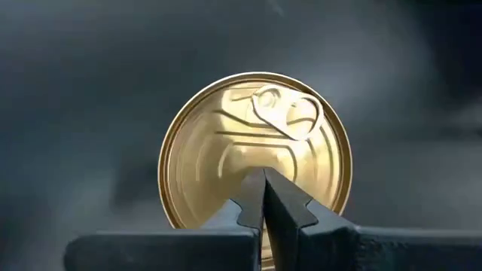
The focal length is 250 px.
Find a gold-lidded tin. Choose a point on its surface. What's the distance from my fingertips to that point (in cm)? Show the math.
Where the fingertips would meet: at (265, 180), depth ≈ 11.0 cm
Gold-lidded tin: at (257, 121), depth ≈ 11.9 cm
Forward = object depth − fingertip depth = 11.9 − 11.0 = 0.9 cm
Right of the fingertips ≈ -0.3 cm
Down from the fingertips ≈ -2.7 cm
Total distance = √(forward² + right² + down²) = √(0.9² + (-0.3)² + (-2.7)²) = 2.9 cm
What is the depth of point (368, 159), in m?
0.14
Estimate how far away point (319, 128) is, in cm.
12.6
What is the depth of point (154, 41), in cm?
12.3
